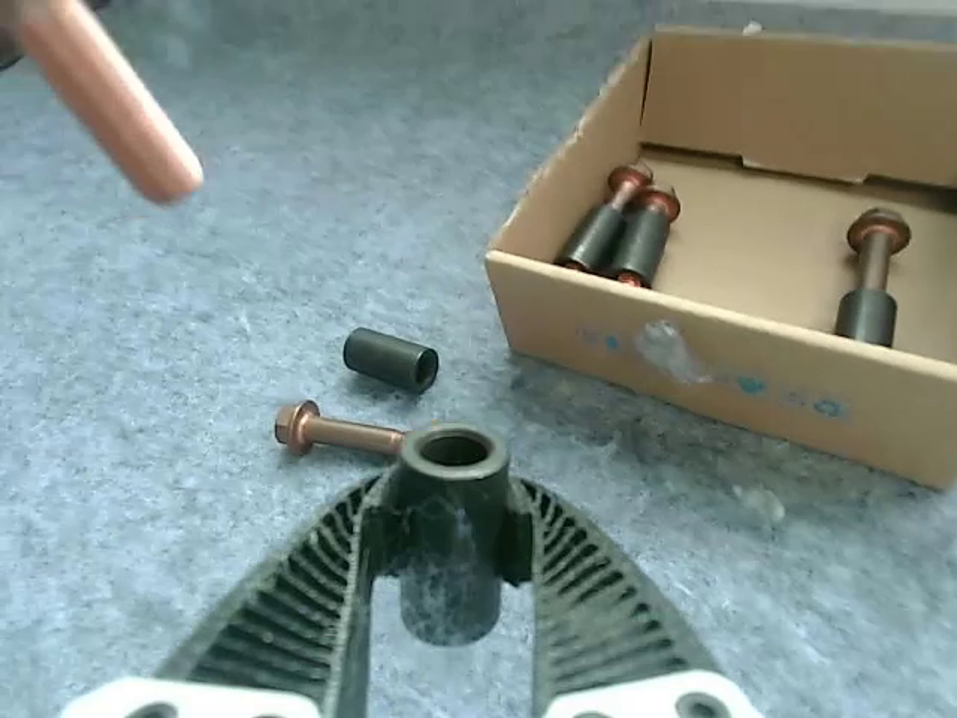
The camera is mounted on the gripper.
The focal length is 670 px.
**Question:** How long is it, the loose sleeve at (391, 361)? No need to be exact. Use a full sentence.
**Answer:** The span of the loose sleeve at (391, 361) along its longest direction is 0.04 m.

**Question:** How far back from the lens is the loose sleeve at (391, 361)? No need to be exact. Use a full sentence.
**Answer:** In camera coordinates, the loose sleeve at (391, 361) has a depth of 0.25 m.

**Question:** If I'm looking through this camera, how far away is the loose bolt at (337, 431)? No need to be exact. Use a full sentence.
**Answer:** From the lens, the loose bolt at (337, 431) is about 0.24 m away.

